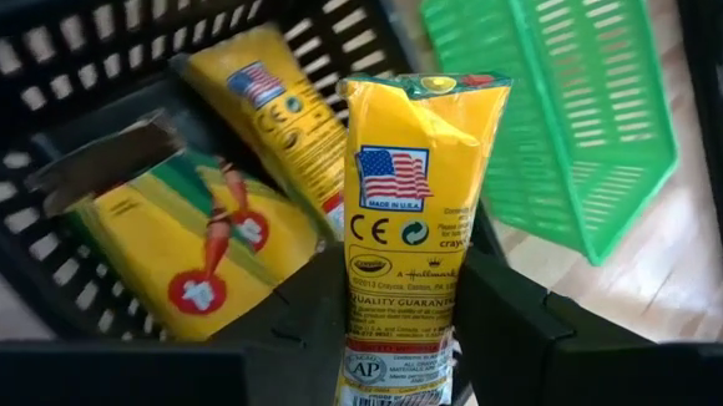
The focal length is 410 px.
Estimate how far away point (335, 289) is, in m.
0.078
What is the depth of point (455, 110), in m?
0.076
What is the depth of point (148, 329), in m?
0.106
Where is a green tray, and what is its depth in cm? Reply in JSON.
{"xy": [537, 19], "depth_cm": 24.2}
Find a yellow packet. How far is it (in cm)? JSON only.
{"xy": [247, 70], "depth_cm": 12.6}
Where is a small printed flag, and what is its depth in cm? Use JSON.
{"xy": [393, 174], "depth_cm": 7.8}
